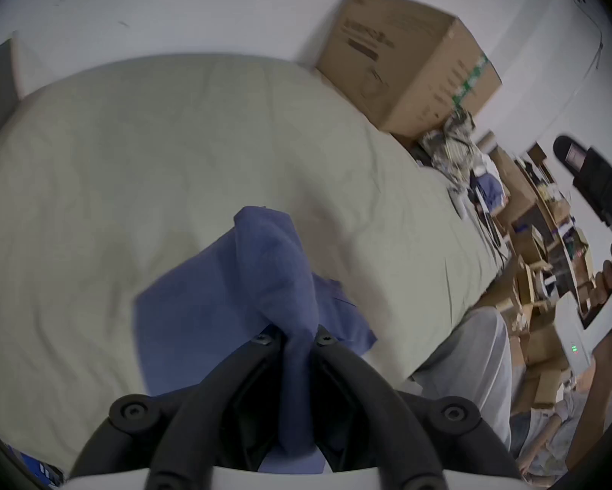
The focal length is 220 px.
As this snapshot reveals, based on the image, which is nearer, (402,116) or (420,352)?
(420,352)

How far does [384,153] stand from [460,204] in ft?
0.982

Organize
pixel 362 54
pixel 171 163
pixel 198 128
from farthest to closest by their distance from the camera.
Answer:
pixel 362 54
pixel 198 128
pixel 171 163

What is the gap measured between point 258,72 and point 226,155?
0.341 metres

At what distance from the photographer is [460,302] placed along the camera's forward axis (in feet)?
1.221

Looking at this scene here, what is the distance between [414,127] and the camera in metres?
0.672

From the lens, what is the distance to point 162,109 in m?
0.272

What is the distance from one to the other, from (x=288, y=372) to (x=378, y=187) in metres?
0.375

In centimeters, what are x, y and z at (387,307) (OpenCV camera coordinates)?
(11.5, 8.9, 28.6)

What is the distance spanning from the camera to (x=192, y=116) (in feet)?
0.950

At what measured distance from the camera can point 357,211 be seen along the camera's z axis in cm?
33.6

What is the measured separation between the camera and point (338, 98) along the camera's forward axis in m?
0.507

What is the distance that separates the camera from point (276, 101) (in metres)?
0.389

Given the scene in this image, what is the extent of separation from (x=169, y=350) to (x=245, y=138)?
1.020ft

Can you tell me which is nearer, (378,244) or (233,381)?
(233,381)

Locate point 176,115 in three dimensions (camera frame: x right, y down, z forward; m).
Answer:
(-0.220, -0.218, 0.277)

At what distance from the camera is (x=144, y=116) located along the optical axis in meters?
0.253

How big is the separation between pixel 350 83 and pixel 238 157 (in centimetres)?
70.5

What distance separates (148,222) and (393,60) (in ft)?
2.668

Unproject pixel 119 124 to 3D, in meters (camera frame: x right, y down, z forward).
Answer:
(-0.310, -0.197, 0.228)

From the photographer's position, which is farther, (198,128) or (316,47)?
(316,47)

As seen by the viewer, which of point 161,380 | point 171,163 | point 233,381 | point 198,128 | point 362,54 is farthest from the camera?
point 362,54

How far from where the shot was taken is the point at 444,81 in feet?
1.588
